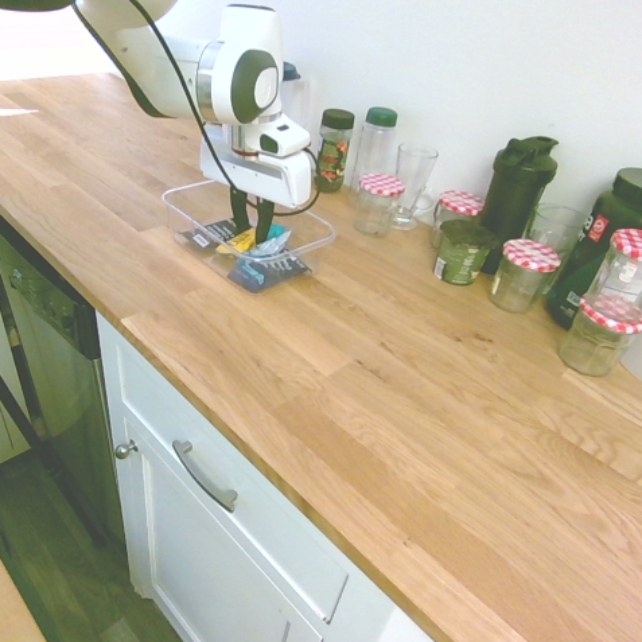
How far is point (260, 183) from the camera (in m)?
0.791
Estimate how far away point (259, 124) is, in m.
0.728
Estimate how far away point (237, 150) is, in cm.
77.5
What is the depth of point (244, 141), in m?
0.742
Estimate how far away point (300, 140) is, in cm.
73.5
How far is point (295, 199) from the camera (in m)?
0.761
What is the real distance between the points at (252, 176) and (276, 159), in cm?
6.9
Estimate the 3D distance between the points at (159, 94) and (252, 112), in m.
0.118
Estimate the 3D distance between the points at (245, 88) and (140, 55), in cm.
12.5
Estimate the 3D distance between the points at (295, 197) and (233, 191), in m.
0.134
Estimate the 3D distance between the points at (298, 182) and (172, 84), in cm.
21.4
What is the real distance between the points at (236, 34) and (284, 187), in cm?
21.0
